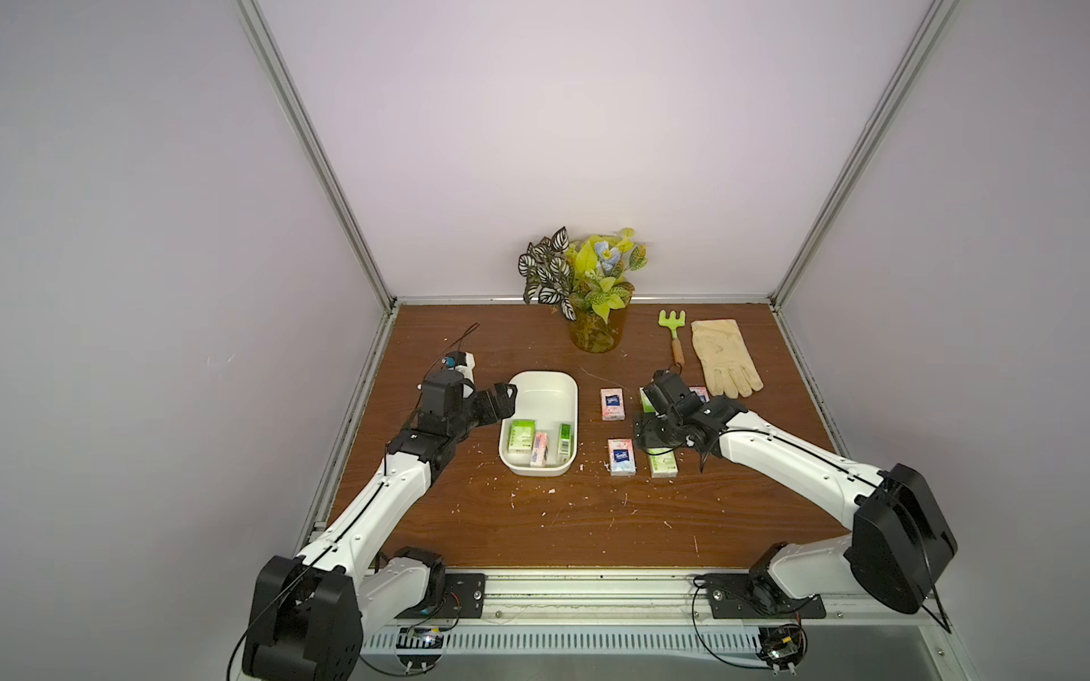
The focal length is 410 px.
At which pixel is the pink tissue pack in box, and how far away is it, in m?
(623, 459), 0.891 m
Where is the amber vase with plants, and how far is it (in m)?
(588, 276), 0.982 m
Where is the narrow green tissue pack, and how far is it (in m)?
(565, 452), 0.870 m
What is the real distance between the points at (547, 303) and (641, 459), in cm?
40.9
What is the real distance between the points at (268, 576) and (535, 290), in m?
0.689
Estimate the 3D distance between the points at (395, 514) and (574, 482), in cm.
45.0
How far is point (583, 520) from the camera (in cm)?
84.1
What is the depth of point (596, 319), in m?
0.949
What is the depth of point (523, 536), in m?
0.834
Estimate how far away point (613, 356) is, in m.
1.110
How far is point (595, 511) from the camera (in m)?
0.849
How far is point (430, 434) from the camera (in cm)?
64.7
